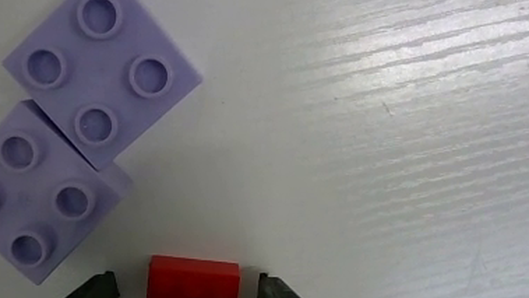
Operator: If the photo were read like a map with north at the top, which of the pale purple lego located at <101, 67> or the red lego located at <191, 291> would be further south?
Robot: the red lego
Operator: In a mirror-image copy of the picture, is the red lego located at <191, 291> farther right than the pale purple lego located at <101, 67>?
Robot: no
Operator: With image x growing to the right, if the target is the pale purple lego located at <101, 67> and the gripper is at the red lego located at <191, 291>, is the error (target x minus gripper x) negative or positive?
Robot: negative
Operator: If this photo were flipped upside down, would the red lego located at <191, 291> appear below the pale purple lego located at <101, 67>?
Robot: no
